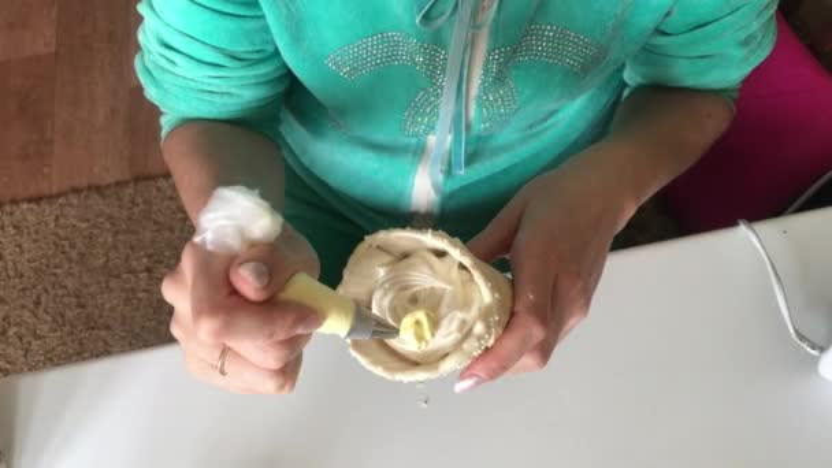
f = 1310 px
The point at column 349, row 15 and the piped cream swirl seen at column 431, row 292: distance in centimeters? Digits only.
16.3

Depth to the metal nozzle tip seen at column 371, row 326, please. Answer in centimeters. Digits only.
66.1

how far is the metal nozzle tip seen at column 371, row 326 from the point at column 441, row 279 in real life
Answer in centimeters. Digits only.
7.5

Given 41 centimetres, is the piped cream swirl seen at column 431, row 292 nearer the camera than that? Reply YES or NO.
NO

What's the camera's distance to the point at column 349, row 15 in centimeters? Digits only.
74.2

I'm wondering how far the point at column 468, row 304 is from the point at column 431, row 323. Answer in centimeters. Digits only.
2.4

